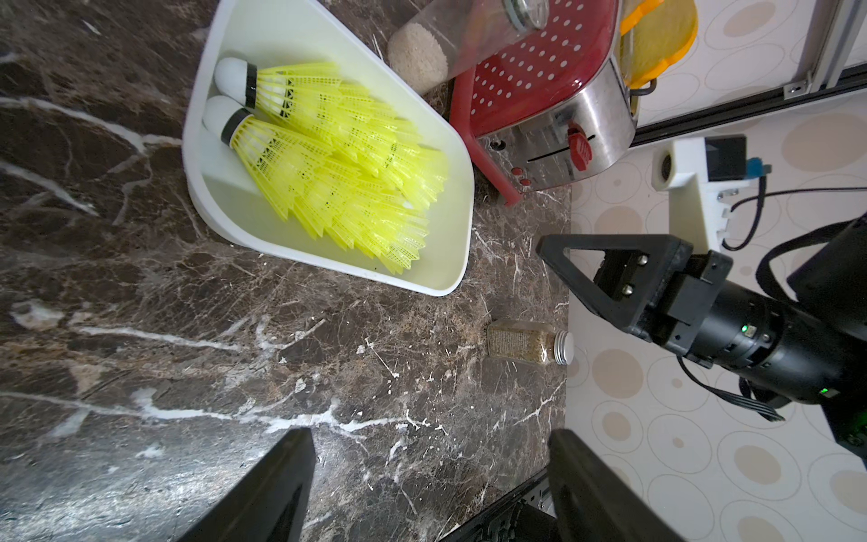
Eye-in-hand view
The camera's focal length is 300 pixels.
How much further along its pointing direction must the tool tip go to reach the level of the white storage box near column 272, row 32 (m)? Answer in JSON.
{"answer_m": 0.189}

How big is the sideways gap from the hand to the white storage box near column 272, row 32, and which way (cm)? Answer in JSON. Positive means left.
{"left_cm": 10.6}

